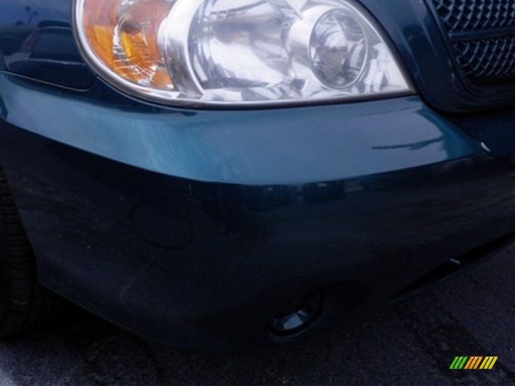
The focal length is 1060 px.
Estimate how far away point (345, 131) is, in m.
1.837
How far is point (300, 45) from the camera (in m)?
1.905
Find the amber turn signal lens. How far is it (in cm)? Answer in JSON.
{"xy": [127, 30], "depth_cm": 189.5}
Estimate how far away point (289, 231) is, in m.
1.802
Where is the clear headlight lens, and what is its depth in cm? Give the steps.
Position in the image: (229, 36)
Edges: (74, 15), (396, 59)
Apparent size = sqrt((396 - 74)^2 + (59 - 15)^2) = 325 px
Actual size ≈ 58.1 cm
Distance = focal length * actual size / apparent size = 1060 * 58.1 / 325 = 189.5 cm
